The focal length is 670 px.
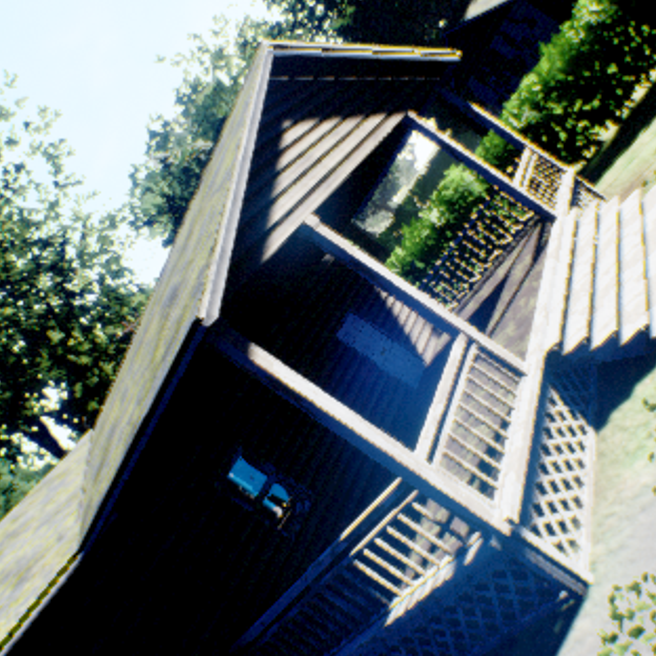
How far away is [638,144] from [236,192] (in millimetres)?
11223

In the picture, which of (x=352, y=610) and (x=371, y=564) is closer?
(x=352, y=610)

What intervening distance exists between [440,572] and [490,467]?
1.39 meters

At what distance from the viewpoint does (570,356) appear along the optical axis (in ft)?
28.6

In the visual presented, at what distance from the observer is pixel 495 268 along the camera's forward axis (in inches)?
611

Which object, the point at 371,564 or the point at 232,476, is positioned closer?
the point at 371,564

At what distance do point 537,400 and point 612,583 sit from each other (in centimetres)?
250

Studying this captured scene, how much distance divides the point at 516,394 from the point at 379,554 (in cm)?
345

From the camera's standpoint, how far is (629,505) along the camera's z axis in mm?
6795

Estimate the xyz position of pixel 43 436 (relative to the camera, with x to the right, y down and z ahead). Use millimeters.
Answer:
(-15511, 5763, 37652)

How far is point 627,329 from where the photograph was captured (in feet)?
27.4

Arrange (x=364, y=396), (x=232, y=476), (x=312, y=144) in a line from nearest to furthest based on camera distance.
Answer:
1. (x=312, y=144)
2. (x=364, y=396)
3. (x=232, y=476)

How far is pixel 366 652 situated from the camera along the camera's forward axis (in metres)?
8.60

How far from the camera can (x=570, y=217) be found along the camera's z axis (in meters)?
11.8

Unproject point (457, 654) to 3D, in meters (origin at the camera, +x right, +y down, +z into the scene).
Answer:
(1.50, 3.72, 7.97)

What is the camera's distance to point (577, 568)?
6.64 m

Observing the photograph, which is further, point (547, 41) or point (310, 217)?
point (547, 41)

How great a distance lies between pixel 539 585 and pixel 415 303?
3455 millimetres

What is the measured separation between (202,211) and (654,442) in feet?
20.2

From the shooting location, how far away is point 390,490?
6851 millimetres

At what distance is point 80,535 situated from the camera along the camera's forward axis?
861 cm

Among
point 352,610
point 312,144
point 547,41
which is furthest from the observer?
point 547,41

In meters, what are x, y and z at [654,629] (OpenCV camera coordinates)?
(2.58, 2.35, 5.40)
